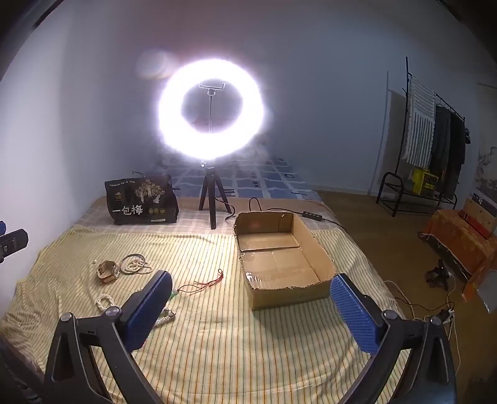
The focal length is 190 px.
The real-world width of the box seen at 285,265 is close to 0.18 metres.
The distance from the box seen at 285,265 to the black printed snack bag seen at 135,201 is 0.47 metres.
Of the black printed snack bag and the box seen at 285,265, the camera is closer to the box.
